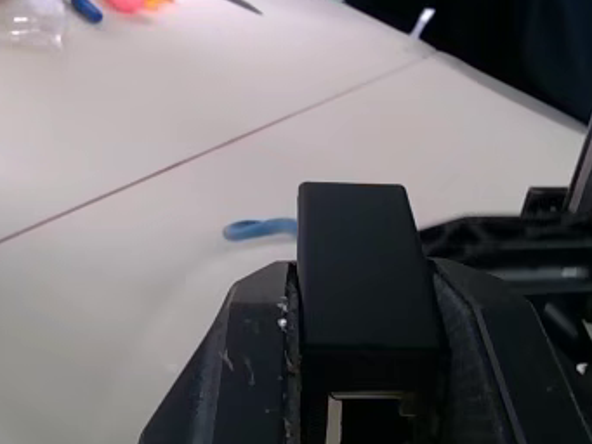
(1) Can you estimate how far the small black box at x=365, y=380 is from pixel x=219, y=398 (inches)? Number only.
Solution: 0.8
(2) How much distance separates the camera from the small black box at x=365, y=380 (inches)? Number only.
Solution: 3.2
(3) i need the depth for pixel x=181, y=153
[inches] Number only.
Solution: 14.6
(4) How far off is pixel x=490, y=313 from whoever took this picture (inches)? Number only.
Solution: 3.0
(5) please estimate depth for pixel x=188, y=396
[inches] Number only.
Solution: 2.7
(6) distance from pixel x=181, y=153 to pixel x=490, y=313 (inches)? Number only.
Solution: 12.2
